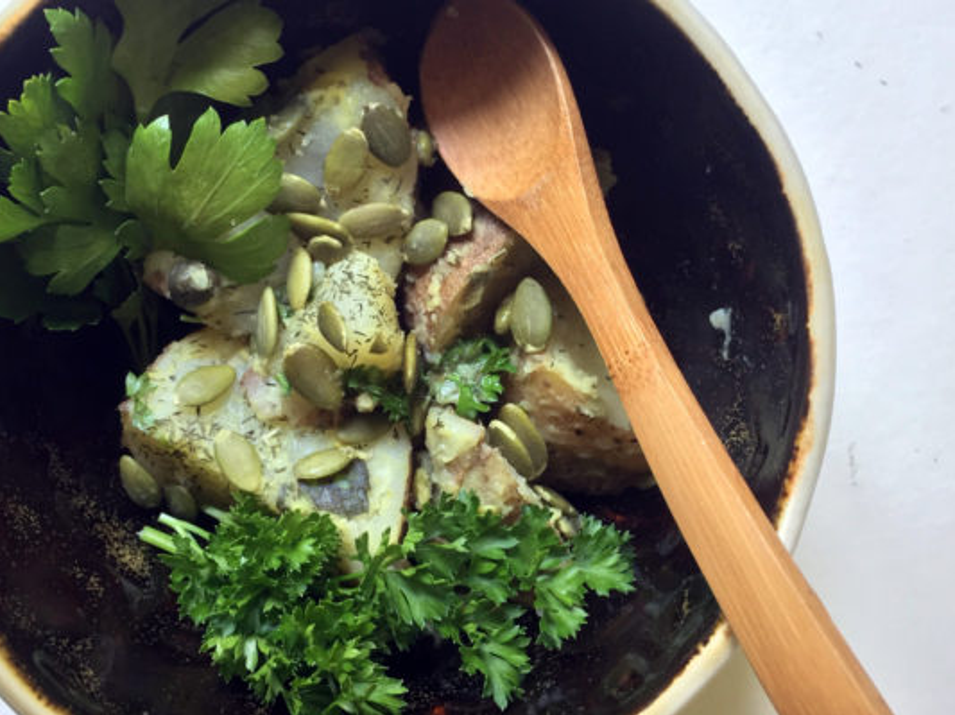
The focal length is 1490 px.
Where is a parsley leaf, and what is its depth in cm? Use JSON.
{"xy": [52, 194], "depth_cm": 23.0}
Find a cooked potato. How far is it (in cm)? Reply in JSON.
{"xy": [275, 441], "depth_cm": 24.7}
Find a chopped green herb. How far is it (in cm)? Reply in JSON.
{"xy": [472, 375], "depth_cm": 25.5}
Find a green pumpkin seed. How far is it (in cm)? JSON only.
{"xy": [525, 436], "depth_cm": 25.2}
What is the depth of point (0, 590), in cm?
22.6
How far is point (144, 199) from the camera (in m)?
0.237
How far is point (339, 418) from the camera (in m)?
0.251
